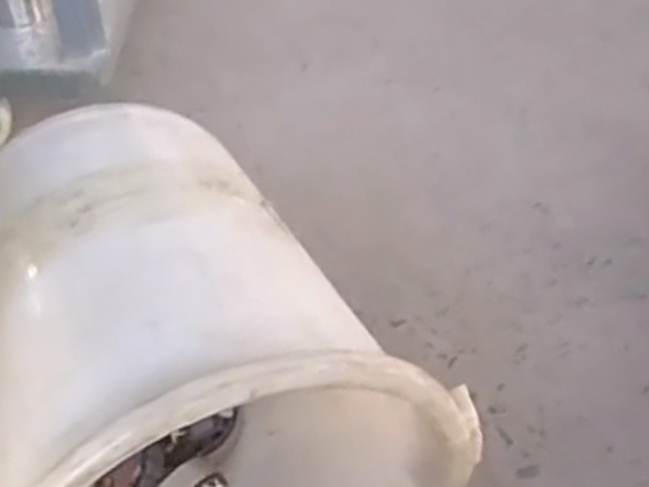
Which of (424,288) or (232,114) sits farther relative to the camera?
(232,114)

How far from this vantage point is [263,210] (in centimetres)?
94.5

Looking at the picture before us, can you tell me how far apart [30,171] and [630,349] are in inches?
29.38

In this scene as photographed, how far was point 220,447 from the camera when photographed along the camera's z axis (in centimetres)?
105.2

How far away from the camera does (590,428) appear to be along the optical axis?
1.118 meters

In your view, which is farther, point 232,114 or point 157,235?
point 232,114

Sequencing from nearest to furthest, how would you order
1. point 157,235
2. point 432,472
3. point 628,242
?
point 157,235
point 432,472
point 628,242

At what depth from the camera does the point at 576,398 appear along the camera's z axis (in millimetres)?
1151

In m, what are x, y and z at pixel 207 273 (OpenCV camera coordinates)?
(-0.092, 0.024, 0.768)

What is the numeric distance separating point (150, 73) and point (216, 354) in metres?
0.988

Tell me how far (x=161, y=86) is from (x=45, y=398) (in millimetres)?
919

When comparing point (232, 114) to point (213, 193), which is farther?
point (232, 114)

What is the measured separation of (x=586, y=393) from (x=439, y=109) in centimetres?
55.2

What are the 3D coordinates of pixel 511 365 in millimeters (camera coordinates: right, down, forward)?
(229, 151, 1188)

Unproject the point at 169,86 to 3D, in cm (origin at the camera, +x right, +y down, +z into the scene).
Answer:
(-25.1, -25.4, 159.5)

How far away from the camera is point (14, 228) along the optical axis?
880 millimetres

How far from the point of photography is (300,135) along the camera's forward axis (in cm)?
145.8

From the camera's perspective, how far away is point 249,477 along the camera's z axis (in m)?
1.045

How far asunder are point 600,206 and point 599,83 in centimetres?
19.8

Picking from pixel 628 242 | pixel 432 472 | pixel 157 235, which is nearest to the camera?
pixel 157 235

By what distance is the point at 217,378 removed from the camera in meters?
0.671

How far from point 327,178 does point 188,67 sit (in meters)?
0.383

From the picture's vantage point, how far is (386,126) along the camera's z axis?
4.768ft
